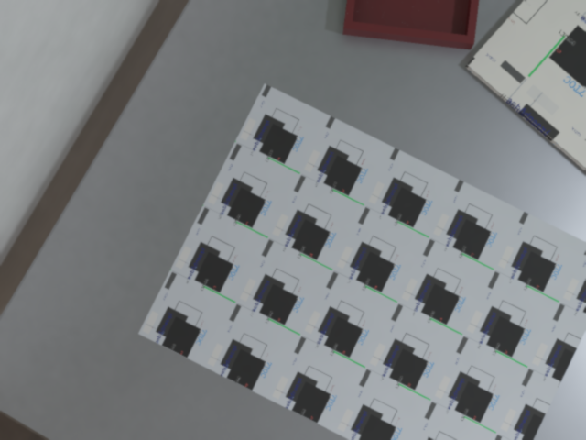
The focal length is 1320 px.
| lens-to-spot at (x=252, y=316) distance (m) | 0.98 |
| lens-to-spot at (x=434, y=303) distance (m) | 0.98 |
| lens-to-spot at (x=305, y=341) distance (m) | 0.98 |
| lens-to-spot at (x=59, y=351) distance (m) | 0.98 |
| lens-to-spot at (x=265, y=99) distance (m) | 1.00 |
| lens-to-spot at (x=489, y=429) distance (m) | 0.98 |
